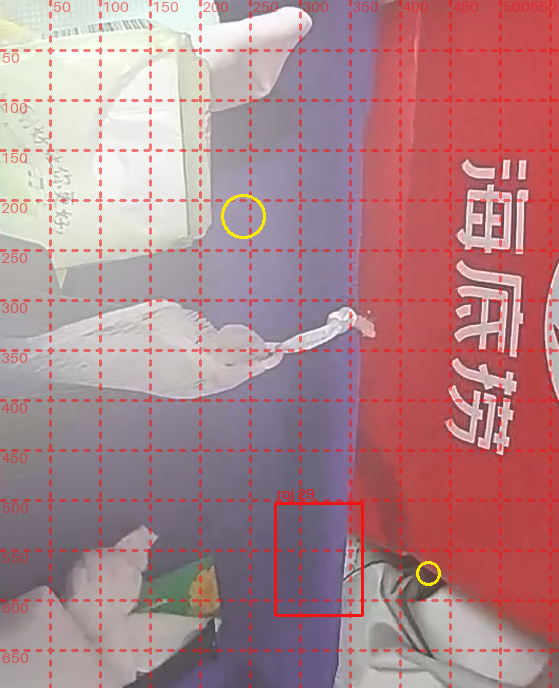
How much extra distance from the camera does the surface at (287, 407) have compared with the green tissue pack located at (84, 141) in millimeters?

127

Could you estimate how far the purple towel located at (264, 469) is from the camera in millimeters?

269

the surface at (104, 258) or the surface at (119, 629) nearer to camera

surface at (104, 258)

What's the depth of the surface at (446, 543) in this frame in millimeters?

232

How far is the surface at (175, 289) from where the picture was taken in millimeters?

230

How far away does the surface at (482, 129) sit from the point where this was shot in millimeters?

196

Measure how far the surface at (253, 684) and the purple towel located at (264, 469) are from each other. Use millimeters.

103

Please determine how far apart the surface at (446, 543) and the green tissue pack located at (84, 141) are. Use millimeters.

187

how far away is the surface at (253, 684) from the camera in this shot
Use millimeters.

267

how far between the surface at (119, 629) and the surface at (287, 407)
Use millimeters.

110

